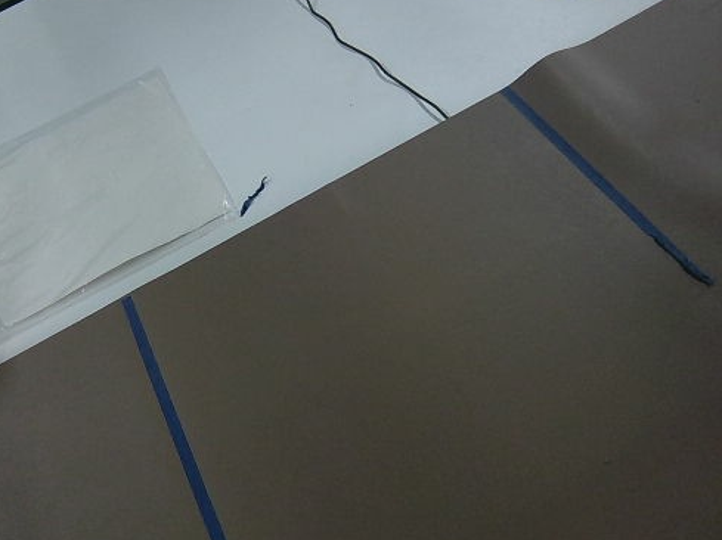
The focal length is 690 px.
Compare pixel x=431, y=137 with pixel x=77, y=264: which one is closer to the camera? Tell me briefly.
Checking pixel x=431, y=137 against pixel x=77, y=264, the one with less depth is pixel x=431, y=137.
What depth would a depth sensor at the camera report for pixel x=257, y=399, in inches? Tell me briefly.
Measured from the camera, pixel x=257, y=399 is 21 in away.
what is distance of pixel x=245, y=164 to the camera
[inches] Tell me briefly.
From where the picture was taken, pixel x=245, y=164 is about 31 in away.
